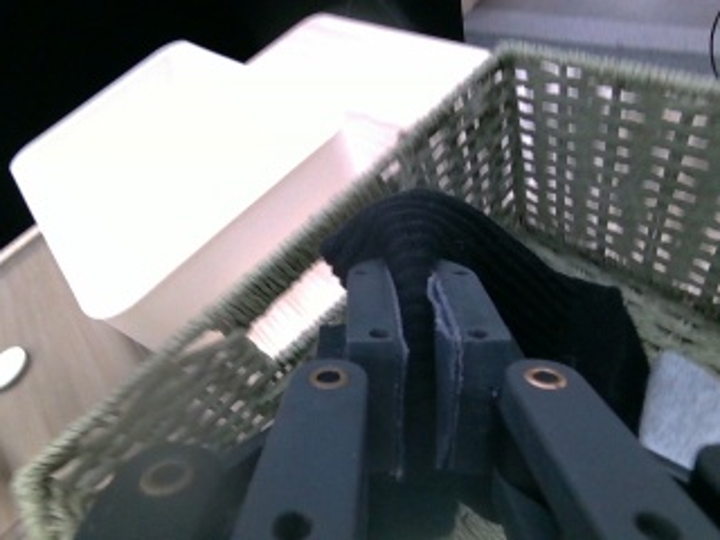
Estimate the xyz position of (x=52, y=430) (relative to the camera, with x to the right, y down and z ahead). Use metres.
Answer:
(-0.210, 0.110, 0.333)

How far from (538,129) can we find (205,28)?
123.0 cm

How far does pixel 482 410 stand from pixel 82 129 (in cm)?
50.3

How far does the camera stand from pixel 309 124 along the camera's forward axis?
36.5cm

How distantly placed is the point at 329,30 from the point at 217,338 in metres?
0.48

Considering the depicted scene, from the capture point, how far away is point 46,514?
158mm

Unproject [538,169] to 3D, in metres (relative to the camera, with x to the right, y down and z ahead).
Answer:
(0.095, -0.053, 0.257)

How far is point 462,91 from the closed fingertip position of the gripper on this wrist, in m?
0.14

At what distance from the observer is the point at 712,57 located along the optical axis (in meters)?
1.21

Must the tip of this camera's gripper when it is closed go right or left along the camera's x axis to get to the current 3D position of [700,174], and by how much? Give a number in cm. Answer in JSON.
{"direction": "right", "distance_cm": 12.4}

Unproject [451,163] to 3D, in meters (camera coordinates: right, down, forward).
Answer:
(0.043, -0.050, 0.228)

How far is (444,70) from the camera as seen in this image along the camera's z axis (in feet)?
1.41

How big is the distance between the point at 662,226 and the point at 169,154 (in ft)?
1.43

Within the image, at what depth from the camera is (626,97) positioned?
192 millimetres

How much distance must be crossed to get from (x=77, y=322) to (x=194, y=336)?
0.890 ft

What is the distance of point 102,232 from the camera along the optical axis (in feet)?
1.43

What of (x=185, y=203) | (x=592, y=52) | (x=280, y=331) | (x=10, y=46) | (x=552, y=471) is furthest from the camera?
(x=592, y=52)

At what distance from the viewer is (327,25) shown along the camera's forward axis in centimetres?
56.6

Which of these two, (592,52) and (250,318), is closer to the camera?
(250,318)

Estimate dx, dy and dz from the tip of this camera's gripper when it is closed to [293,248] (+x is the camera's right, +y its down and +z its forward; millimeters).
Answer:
(-35, -14, 78)

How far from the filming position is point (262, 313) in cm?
19.2

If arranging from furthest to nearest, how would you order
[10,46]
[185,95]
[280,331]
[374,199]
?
[10,46]
[185,95]
[280,331]
[374,199]

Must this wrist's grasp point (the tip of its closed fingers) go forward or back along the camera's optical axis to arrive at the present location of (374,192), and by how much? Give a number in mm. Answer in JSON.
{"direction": "forward", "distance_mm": 91}

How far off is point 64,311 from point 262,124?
23.1 centimetres

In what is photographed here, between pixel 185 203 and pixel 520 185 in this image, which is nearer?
pixel 520 185

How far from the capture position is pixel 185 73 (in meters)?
0.48

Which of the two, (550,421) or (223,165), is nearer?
(550,421)
